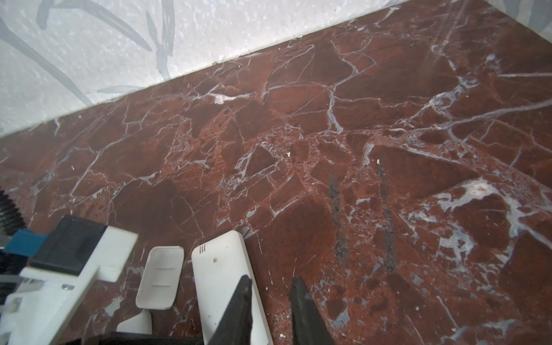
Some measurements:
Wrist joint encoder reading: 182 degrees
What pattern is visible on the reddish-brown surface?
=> The surface bears an irregular network of pale, marble-like veins.
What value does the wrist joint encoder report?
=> The wrist joint encoder reports 182 degrees.
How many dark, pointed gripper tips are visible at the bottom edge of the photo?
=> Two
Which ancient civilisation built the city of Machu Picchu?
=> The Inca civilisation
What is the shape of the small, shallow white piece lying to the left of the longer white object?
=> A rounded rectangle
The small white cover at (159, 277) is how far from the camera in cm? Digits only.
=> 20.6
